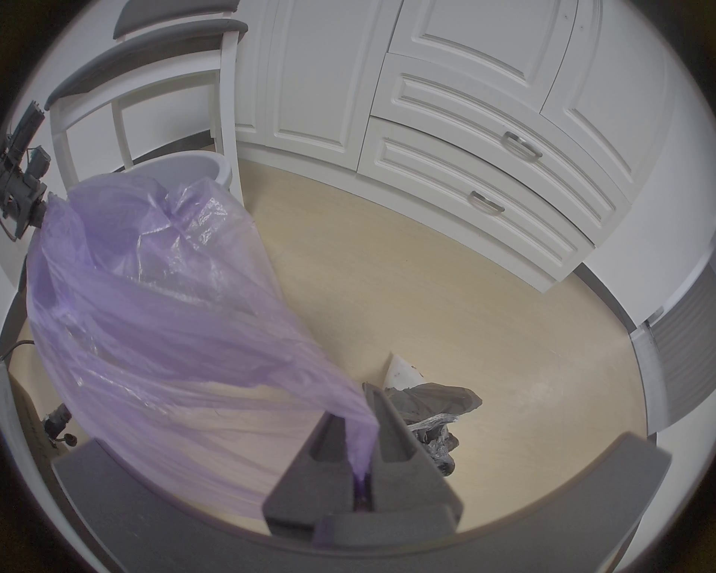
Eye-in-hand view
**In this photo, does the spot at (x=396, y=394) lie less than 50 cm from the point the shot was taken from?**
Yes.

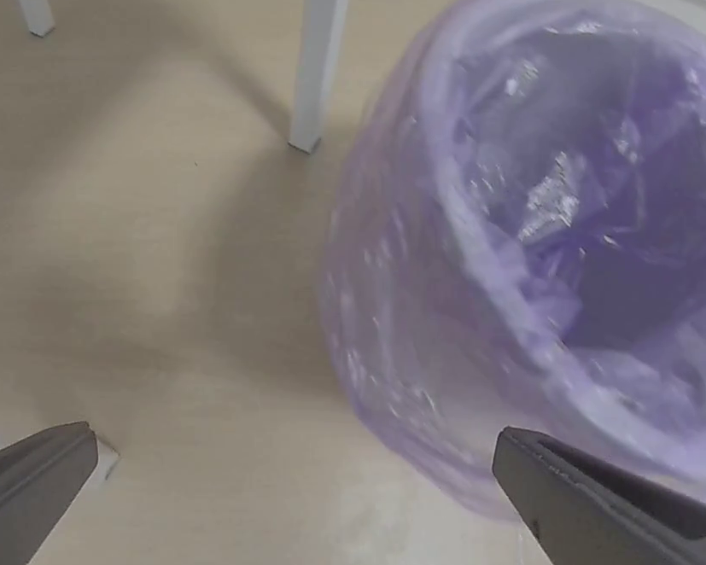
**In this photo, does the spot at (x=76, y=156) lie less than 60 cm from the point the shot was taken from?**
Yes.

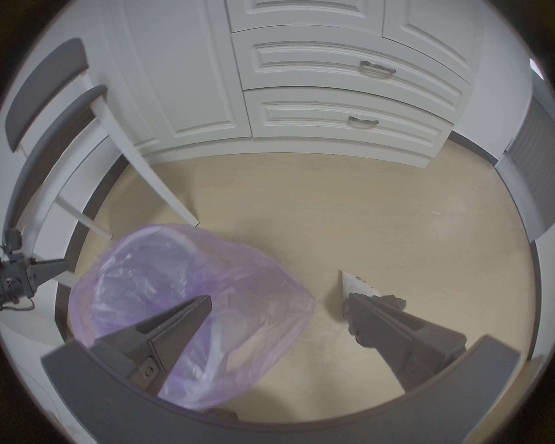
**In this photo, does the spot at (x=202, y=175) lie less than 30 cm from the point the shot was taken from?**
No.

